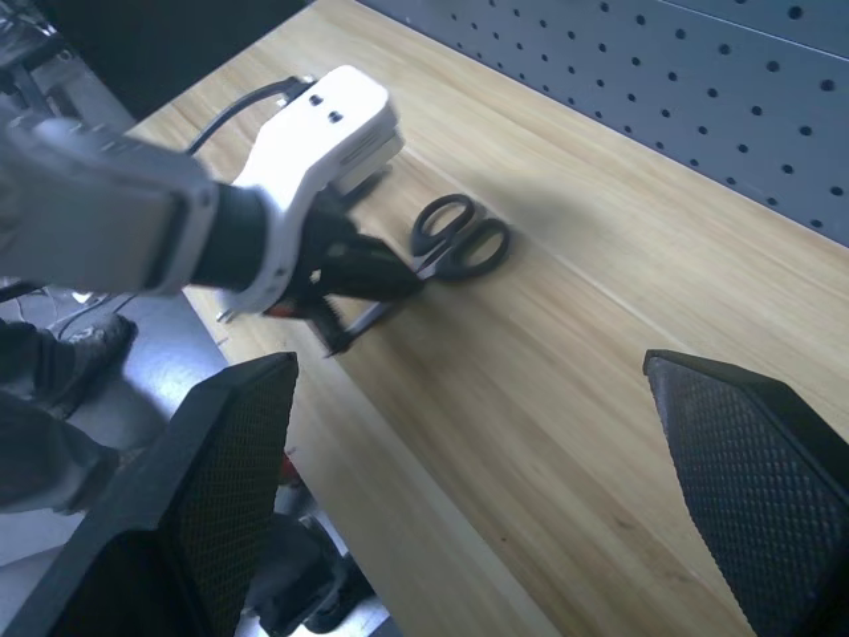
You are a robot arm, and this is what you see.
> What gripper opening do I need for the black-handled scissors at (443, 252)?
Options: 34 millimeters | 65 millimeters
65 millimeters
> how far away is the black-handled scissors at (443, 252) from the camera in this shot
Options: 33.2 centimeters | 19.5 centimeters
33.2 centimeters
